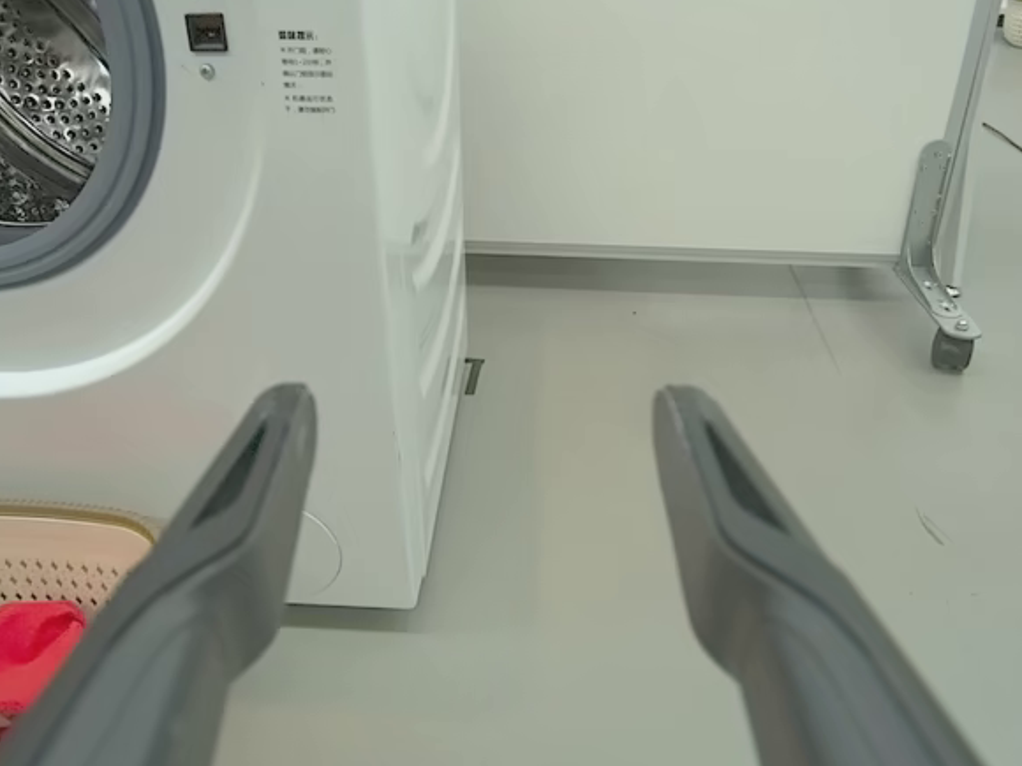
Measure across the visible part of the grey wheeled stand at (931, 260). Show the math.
True span ~ 26.5 cm
Edge pixels: (918, 161), (946, 370)
Apparent span = sqrt((946 - 918)**2 + (370 - 161)**2) = 211 px
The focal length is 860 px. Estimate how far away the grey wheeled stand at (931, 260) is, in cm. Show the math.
Distance from the camera = focal length * true span / apparent span = 860 * 26.5 / 211 = 108.0 cm
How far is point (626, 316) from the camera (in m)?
1.149
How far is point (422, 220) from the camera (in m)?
0.653
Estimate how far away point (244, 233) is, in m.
0.517
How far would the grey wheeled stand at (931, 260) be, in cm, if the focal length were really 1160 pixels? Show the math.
Distance from the camera = focal length * true span / apparent span = 1160 * 26.5 / 211 = 145.7 cm
